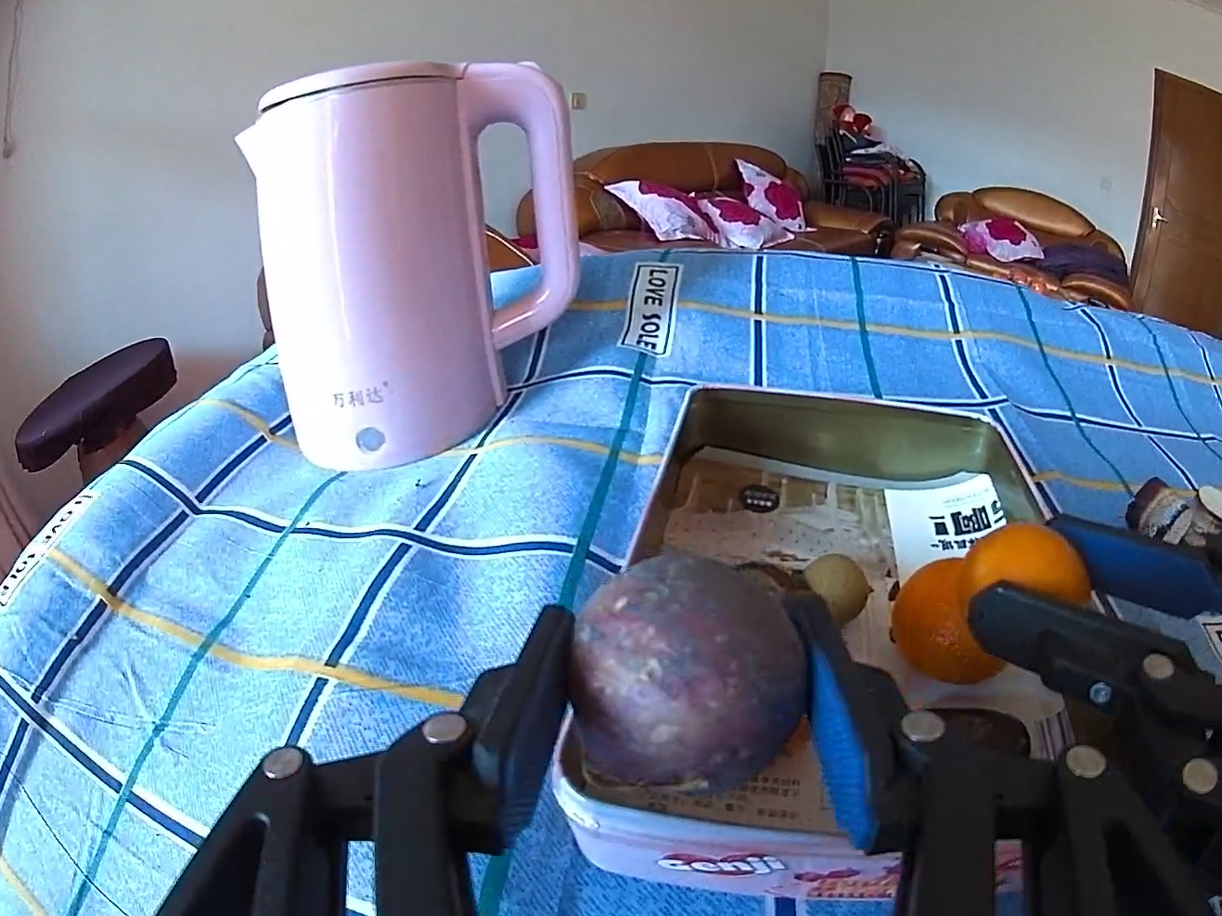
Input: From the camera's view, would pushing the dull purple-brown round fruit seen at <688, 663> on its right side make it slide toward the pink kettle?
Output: yes
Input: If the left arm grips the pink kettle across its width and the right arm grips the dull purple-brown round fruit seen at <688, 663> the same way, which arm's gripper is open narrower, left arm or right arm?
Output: right arm
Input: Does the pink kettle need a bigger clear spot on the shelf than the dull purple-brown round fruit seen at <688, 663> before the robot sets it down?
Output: yes
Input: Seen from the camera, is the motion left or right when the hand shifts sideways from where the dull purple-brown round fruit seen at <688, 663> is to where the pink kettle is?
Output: left
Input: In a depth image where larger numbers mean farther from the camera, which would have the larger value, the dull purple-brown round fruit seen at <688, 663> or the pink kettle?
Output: the pink kettle
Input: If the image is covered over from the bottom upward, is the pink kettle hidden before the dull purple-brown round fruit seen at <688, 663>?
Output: no
